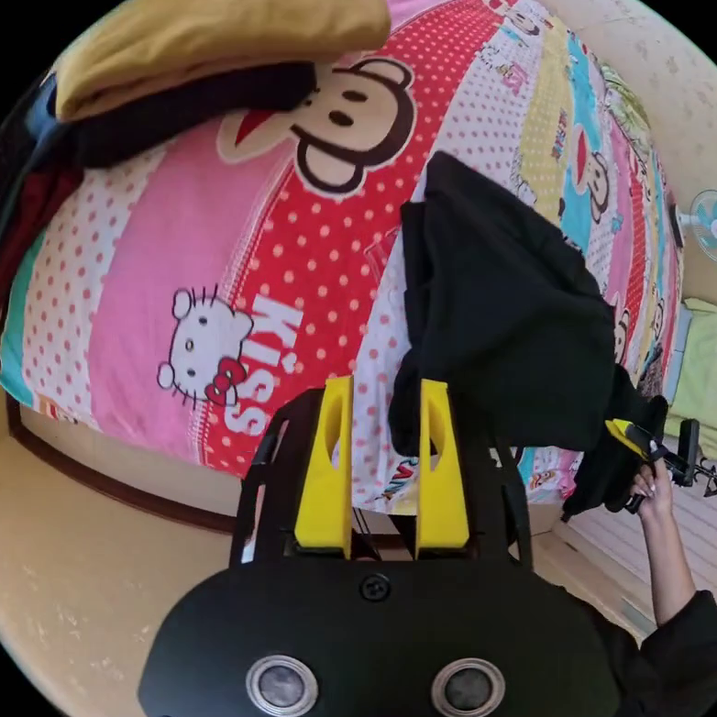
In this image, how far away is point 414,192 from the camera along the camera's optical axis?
0.812 ft

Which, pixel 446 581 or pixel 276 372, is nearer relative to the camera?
pixel 446 581

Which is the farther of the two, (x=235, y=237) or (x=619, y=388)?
(x=619, y=388)

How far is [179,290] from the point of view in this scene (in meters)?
0.202

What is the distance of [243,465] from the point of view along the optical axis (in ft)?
0.834

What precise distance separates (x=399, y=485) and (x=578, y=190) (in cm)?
60.2

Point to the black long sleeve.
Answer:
(492, 323)

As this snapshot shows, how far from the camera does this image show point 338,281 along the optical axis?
0.793 ft

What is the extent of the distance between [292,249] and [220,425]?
0.180 metres

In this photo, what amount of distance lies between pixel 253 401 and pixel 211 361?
5.4 cm

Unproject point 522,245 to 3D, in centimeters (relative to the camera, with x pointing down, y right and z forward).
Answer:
(-15.0, 20.2, 27.3)

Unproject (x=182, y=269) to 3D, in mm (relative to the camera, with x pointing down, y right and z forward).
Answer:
(-83, -160, 200)

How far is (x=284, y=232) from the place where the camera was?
0.221 meters

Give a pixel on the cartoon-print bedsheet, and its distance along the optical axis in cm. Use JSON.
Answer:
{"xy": [218, 238], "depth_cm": 20.6}

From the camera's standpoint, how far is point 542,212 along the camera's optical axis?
0.297 meters

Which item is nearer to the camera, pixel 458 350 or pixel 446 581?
pixel 446 581

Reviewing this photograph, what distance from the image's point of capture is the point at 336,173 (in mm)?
225

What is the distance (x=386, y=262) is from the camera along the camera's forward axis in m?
0.252

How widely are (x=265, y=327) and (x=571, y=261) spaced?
1.285ft
